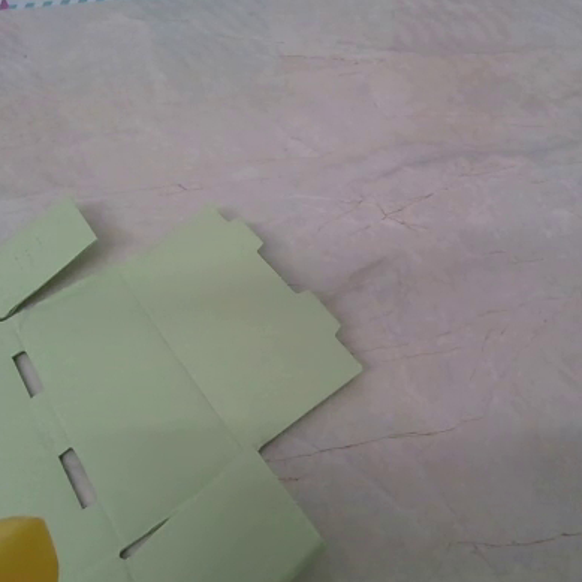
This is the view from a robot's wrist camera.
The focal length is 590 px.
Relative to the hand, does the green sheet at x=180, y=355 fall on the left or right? left
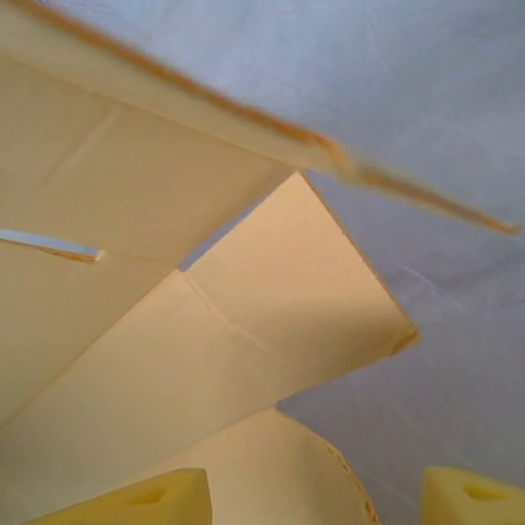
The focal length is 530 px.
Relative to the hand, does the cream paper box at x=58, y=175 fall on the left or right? left
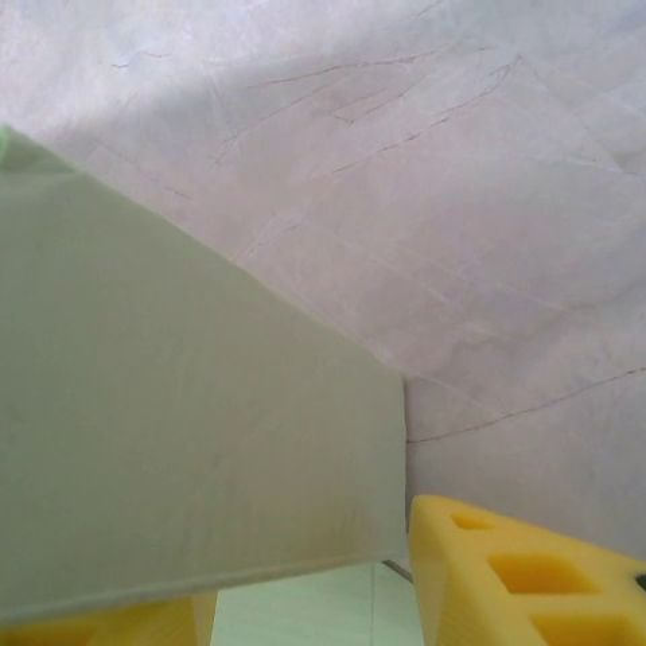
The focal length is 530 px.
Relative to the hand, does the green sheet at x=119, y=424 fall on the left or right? left
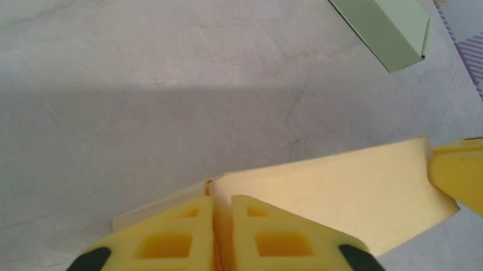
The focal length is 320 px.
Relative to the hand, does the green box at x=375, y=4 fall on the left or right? right
